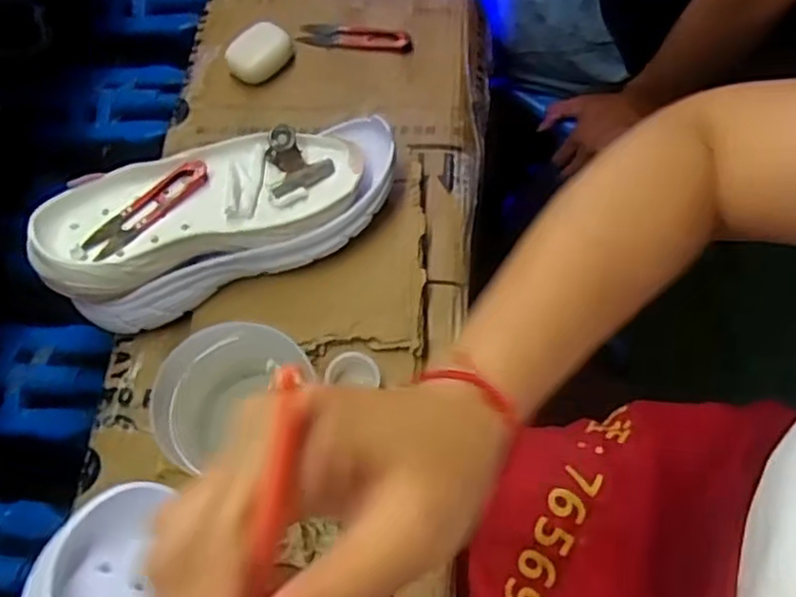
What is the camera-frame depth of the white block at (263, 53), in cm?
61.6
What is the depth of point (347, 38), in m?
0.625
